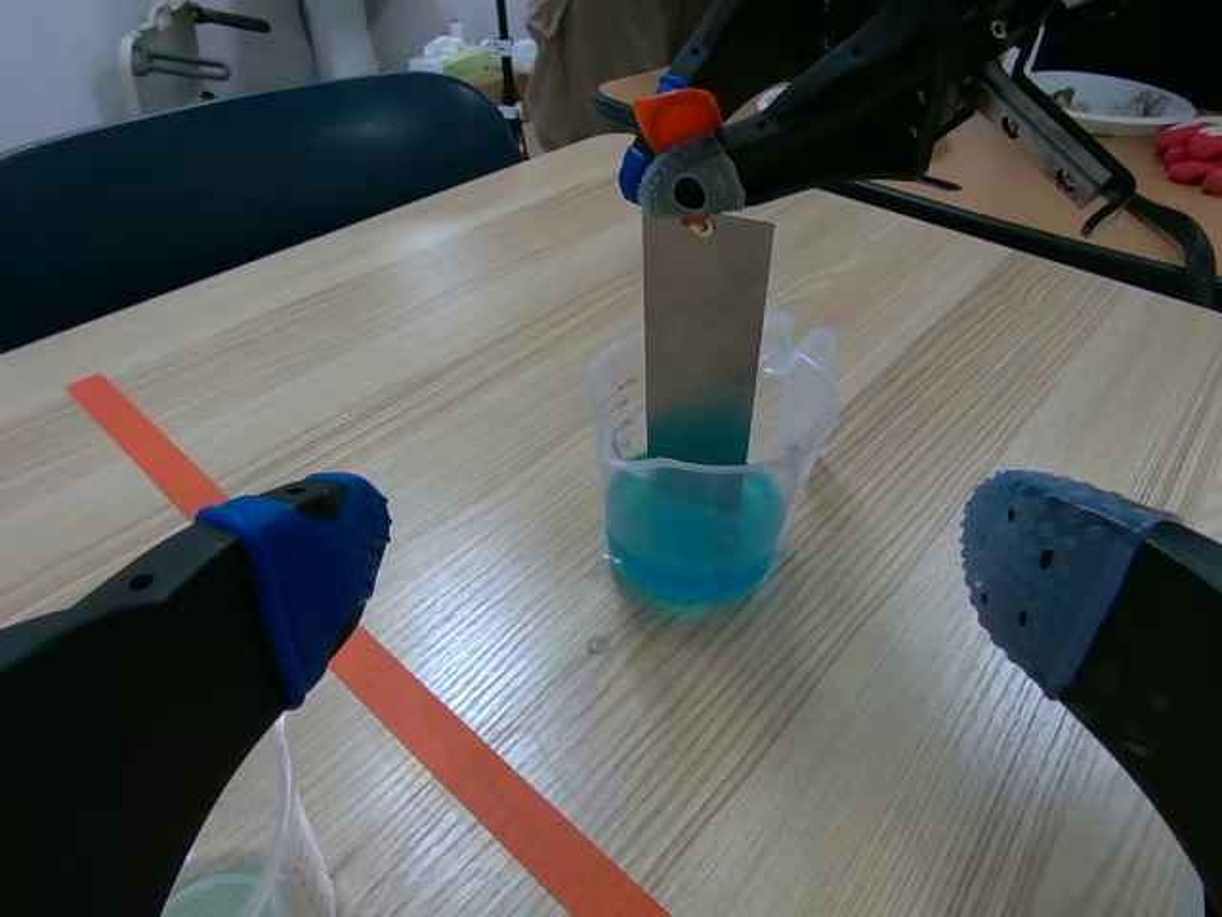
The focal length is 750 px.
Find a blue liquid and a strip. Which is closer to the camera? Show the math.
Blue liquid: at (690, 535), depth: about 27.8 cm
Strip: at (545, 841), depth: about 23.9 cm
Compare the depths: 23.9 < 27.8
Closer: strip
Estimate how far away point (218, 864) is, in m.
0.232
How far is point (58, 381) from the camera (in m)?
0.426
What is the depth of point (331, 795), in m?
0.250
